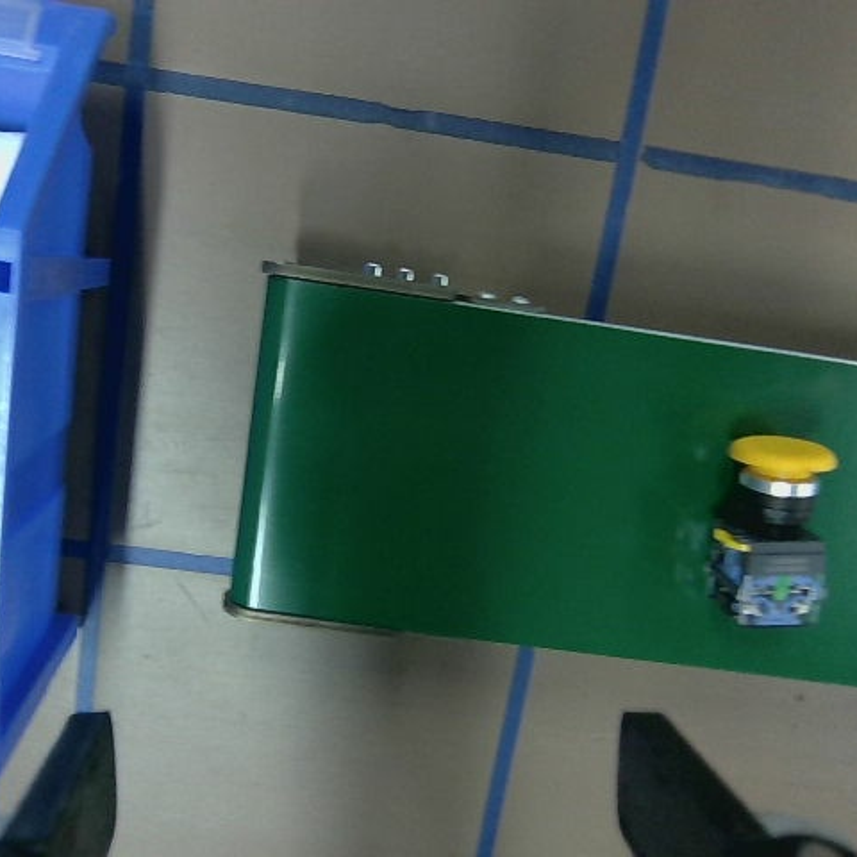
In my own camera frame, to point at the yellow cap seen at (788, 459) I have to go up.
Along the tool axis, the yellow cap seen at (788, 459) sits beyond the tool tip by 19.8 cm.
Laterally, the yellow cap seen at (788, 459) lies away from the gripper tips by 19.0 cm right.
